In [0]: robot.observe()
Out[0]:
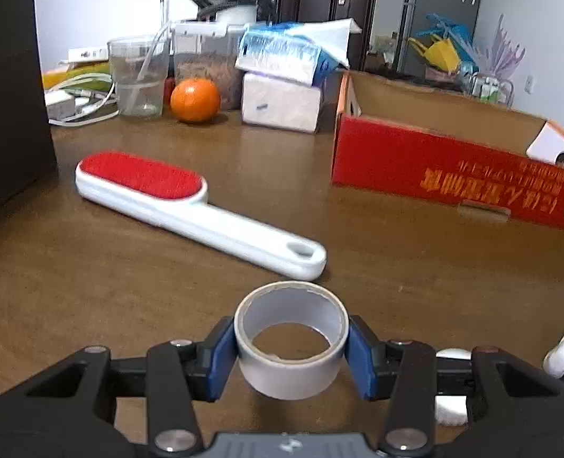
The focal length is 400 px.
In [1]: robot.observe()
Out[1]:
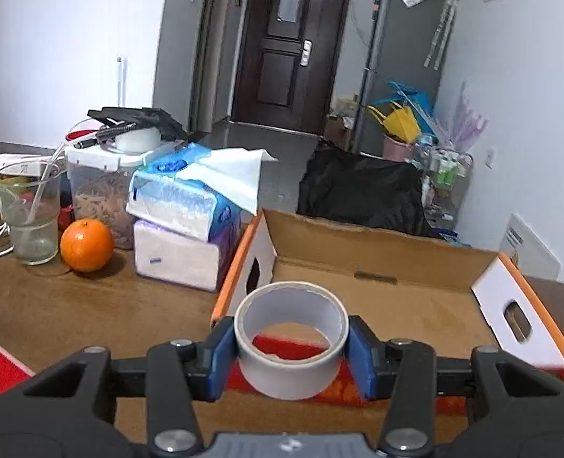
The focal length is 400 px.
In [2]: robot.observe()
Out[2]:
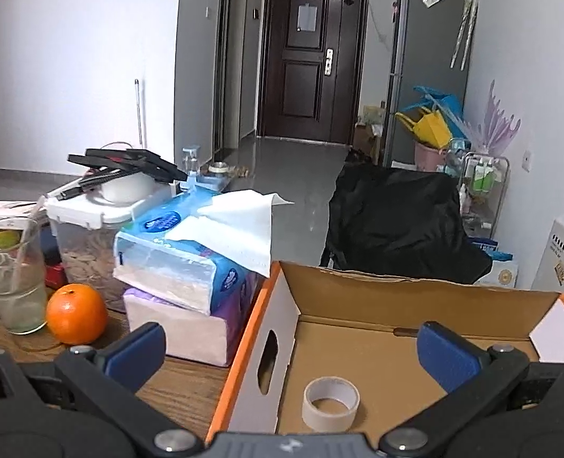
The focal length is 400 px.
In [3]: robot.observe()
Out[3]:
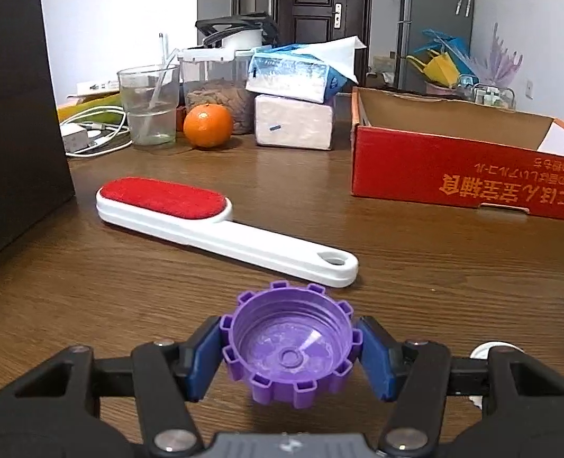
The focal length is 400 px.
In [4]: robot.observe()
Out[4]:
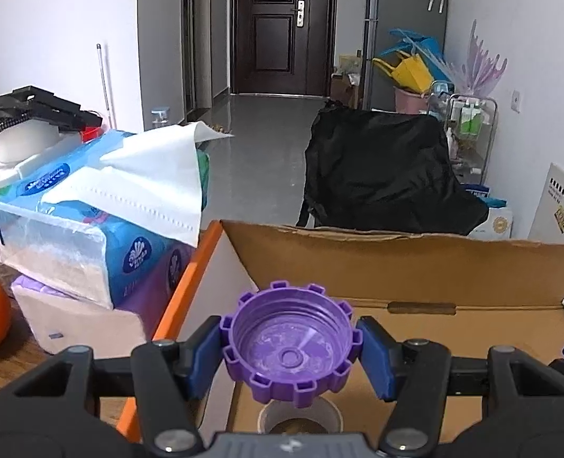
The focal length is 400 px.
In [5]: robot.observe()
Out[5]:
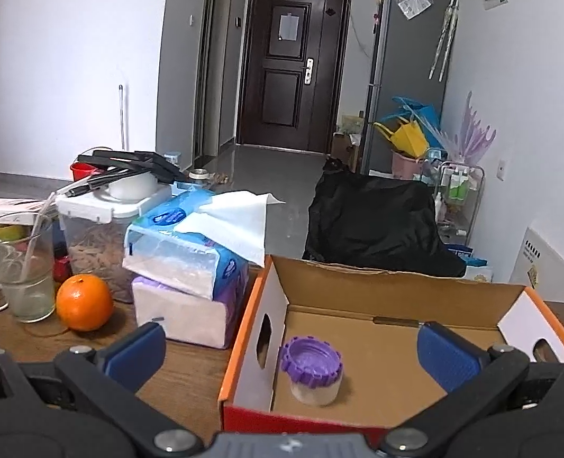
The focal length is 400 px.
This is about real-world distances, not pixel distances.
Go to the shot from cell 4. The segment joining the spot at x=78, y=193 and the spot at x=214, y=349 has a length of 0.135 meters.
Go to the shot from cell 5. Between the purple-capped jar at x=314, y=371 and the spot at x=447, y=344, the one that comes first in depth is the spot at x=447, y=344.
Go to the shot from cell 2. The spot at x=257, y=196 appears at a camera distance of 0.373 meters.
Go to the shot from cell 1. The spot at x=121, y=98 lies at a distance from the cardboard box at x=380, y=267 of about 2.596 meters.
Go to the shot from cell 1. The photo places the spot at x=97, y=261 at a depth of 0.417 meters.
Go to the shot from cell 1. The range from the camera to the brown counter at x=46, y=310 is 0.355 meters.
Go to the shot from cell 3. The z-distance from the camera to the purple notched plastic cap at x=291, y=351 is 0.150 meters.
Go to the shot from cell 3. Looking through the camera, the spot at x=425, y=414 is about 0.067 meters away.
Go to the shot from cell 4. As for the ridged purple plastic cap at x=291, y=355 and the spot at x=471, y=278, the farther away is the spot at x=471, y=278.
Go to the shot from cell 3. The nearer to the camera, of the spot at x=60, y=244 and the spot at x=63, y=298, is the spot at x=63, y=298.
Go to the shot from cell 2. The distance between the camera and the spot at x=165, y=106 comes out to 2.534 meters.
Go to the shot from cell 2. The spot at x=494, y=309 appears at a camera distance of 0.386 meters.
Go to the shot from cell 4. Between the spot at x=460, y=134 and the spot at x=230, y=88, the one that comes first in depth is the spot at x=460, y=134.
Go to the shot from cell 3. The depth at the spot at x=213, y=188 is 0.404 meters.
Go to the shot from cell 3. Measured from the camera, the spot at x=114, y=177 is 0.430 meters away.
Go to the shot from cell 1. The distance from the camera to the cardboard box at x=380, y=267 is 0.507 meters.
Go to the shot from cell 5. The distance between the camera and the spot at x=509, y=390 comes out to 0.075 meters.
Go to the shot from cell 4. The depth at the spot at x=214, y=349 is 0.130 meters.
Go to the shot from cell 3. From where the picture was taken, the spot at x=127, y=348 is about 0.211 meters away.
